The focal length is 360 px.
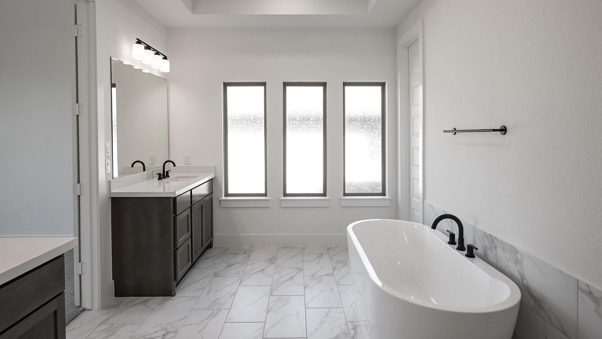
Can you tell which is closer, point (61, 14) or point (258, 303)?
point (258, 303)

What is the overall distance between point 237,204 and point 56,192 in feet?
6.21

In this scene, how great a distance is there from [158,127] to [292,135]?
60.3 inches

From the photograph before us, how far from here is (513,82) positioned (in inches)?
80.5

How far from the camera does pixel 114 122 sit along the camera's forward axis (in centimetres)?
299

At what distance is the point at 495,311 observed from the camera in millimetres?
1548

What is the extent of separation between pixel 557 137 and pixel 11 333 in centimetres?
224

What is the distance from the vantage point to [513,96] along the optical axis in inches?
80.4

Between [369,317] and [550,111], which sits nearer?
[550,111]

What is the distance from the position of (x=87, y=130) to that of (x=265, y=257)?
2.17 meters

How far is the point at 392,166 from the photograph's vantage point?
14.3ft

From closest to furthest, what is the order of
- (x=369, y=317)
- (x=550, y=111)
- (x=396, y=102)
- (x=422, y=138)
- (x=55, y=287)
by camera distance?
1. (x=55, y=287)
2. (x=550, y=111)
3. (x=369, y=317)
4. (x=422, y=138)
5. (x=396, y=102)

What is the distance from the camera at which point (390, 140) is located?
4.34m

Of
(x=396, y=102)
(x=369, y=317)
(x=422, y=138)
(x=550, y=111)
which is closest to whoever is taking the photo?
(x=550, y=111)

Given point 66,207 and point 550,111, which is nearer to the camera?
point 550,111

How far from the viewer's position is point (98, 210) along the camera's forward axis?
2.75 meters

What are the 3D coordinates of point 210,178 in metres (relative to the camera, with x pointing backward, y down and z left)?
(-4.13, 0.10, 1.03)

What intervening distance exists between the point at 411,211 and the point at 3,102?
4460 mm

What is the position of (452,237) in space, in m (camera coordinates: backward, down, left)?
(-2.52, 0.47, -1.05)

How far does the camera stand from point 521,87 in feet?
6.46

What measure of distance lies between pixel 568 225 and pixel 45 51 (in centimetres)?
462

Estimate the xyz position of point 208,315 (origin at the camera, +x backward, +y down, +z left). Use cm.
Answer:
(-269, 107, 68)

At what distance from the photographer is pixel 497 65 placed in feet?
7.20
